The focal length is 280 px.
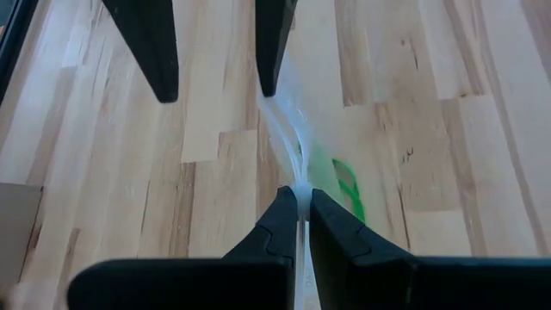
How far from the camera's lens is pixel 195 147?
0.311 meters

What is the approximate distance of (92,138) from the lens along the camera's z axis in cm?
35.2

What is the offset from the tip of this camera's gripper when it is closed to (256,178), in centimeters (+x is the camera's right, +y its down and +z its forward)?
(-3.1, 0.2, 17.3)

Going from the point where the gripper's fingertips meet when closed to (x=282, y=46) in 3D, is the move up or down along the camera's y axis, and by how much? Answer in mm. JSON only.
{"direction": "up", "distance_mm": 63}

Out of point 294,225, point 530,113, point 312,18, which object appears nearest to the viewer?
point 294,225

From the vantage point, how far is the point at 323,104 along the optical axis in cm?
29.1

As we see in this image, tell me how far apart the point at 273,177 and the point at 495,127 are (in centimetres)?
20.5

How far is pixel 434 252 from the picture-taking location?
225 mm

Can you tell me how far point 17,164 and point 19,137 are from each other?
0.042m

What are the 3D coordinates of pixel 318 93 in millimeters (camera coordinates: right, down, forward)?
(44, -68, 296)

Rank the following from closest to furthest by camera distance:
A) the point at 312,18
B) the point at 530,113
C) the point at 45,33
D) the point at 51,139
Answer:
1. the point at 530,113
2. the point at 312,18
3. the point at 51,139
4. the point at 45,33

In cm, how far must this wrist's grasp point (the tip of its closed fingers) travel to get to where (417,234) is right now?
16.9

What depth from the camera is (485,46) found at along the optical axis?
270 mm

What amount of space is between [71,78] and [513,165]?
53.5 cm

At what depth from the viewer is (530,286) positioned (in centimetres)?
3.5

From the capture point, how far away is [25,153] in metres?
0.372

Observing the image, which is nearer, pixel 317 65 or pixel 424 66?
pixel 424 66

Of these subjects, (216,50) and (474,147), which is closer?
(474,147)

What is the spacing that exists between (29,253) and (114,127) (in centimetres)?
17.2

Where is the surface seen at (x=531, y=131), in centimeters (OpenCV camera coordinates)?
(21.8, -2.2, 23.6)

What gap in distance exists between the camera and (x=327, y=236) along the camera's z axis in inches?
2.82

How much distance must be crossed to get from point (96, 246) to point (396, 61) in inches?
14.79

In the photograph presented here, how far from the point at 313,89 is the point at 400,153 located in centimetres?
11.1

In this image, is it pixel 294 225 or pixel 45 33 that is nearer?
pixel 294 225

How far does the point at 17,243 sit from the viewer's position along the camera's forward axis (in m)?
0.312

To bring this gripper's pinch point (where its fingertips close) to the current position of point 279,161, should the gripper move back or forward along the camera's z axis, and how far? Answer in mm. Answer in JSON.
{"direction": "forward", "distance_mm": 173}

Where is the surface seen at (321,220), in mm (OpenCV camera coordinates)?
(12, 18, 78)
